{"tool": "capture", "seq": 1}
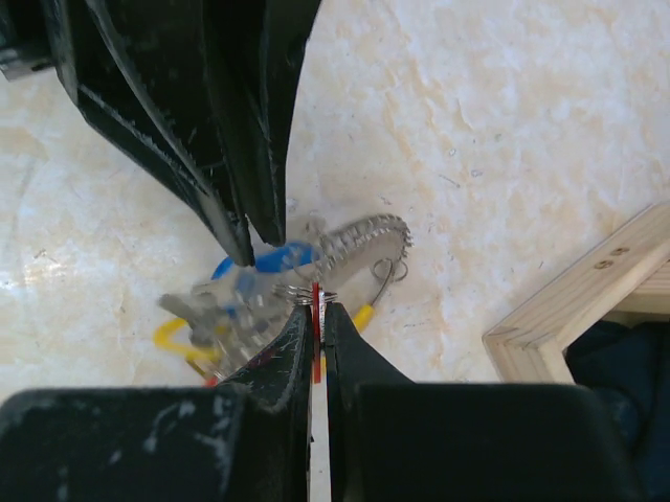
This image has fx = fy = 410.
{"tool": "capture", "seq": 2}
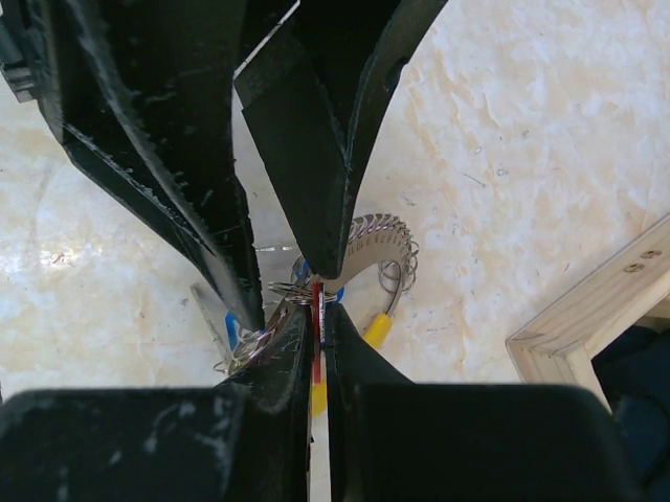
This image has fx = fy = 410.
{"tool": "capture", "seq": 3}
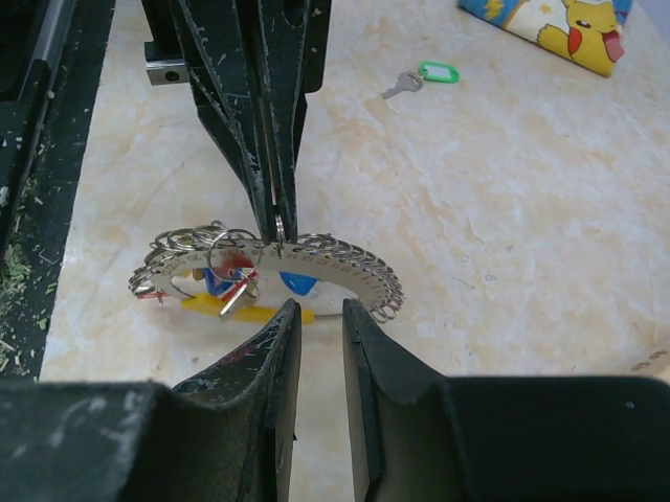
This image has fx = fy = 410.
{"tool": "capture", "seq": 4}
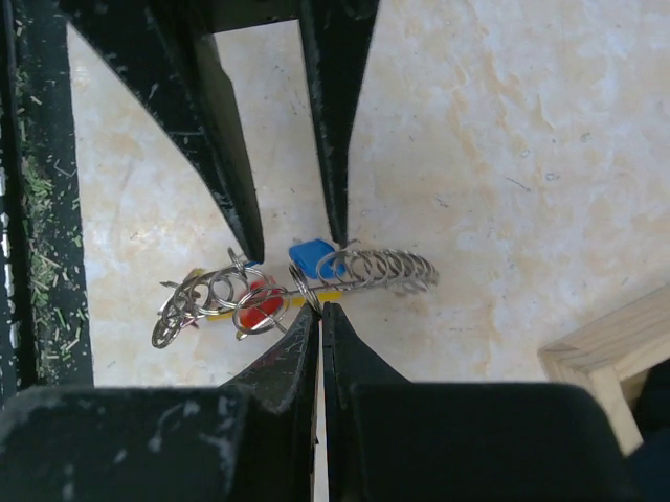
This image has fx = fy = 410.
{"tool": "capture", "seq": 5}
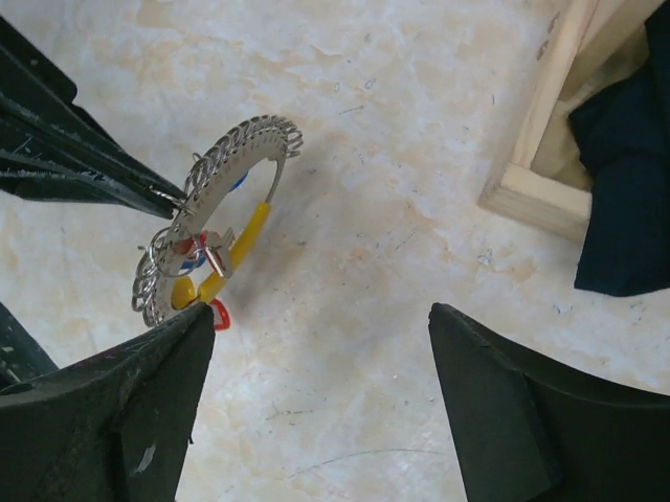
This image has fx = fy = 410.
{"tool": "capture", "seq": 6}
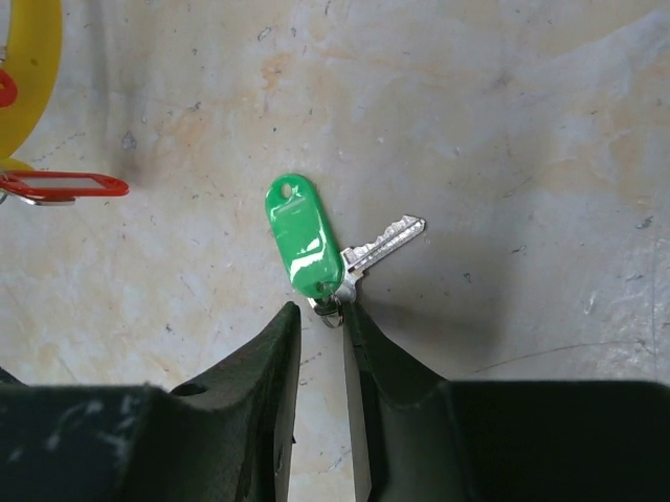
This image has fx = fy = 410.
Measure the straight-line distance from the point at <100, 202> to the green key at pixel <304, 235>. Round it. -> 12 centimeters
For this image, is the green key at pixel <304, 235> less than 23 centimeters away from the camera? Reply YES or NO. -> YES
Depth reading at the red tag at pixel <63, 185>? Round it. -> 16 centimeters
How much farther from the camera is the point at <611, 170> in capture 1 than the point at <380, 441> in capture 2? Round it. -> 33 centimeters
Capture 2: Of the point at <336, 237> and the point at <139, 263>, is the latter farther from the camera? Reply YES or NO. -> YES
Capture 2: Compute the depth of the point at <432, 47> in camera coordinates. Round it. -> 28 centimeters
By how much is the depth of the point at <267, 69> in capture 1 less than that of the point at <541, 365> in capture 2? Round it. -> 15 centimeters
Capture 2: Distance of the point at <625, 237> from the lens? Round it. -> 33 centimeters
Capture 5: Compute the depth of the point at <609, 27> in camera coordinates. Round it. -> 22 centimeters
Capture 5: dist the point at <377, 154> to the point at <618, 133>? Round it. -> 15 centimeters
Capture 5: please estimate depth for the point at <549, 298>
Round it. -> 28 centimeters
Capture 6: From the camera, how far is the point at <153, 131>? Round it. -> 19 centimeters
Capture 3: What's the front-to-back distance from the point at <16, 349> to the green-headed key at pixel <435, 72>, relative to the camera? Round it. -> 17 centimeters
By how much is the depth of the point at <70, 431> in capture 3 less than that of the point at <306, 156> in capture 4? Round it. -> 23 centimeters
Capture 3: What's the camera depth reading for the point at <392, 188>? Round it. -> 35 centimeters
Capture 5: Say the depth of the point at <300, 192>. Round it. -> 30 centimeters
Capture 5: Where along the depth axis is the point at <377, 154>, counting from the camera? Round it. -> 30 centimeters
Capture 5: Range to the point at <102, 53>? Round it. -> 33 centimeters
